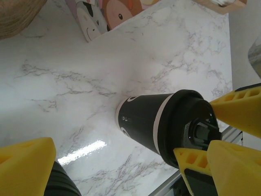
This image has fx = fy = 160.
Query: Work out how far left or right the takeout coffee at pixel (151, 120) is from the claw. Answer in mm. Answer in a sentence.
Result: The sideways correction needed to align the end effector with the takeout coffee at pixel (151, 120) is 21 millimeters right.
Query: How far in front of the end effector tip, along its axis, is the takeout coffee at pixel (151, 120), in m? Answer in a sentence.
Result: Only counting the approach direction, the takeout coffee at pixel (151, 120) is forward of the fingertip plane by 0.069 meters.
